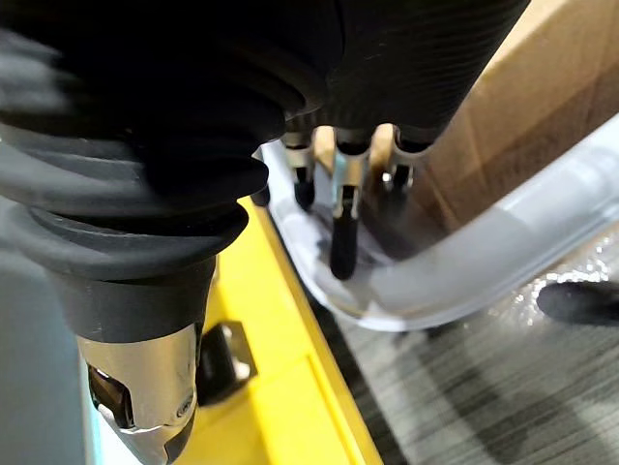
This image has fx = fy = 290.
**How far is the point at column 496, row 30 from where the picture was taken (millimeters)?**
Approximately 64 mm

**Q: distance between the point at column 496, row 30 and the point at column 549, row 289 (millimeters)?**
Approximately 566 mm

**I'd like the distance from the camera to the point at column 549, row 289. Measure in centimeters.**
Approximately 48.0 cm

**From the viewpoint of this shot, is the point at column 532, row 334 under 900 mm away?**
Yes

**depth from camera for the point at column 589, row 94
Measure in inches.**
Approximately 5.1 in

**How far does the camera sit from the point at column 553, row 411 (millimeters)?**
Approximately 439 mm

